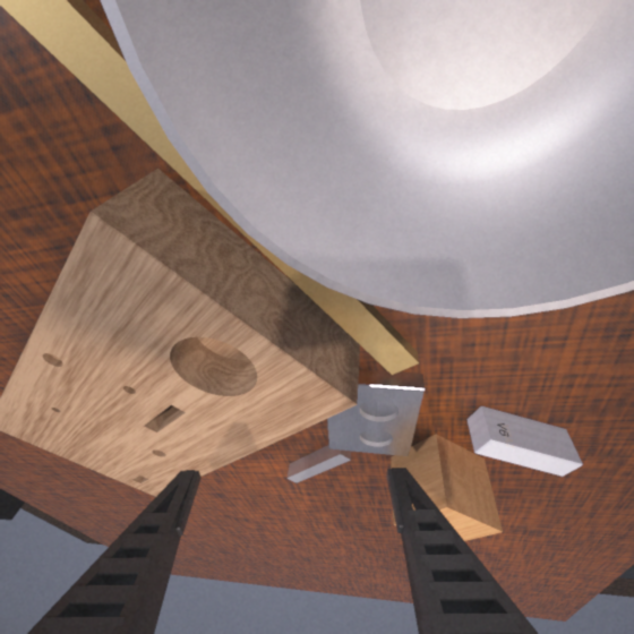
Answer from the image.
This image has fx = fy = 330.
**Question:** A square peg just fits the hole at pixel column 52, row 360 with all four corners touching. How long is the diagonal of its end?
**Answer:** 0.01 meters

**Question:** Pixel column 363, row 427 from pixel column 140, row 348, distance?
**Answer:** 0.14 meters

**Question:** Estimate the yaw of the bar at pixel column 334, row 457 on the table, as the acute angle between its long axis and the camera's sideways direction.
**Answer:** 51 degrees

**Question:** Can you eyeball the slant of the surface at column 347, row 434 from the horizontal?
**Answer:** 0 degrees

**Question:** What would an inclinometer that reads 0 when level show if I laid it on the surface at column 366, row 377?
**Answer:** 90 degrees

